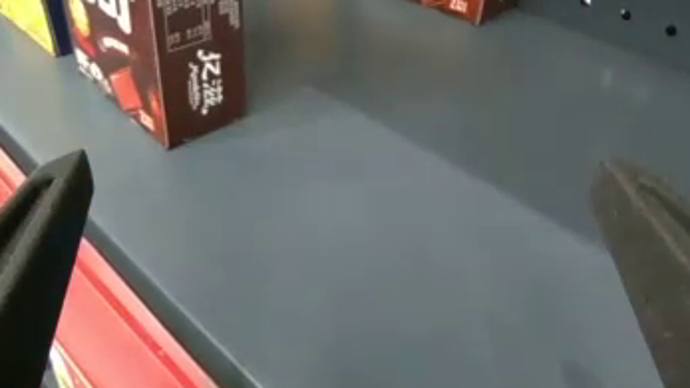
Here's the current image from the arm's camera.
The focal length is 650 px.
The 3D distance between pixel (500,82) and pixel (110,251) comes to twenty-two centimetres.
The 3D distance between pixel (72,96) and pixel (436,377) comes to twenty-three centimetres.
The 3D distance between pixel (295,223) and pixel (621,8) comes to twenty-six centimetres.
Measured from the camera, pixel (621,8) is thirty-nine centimetres away.
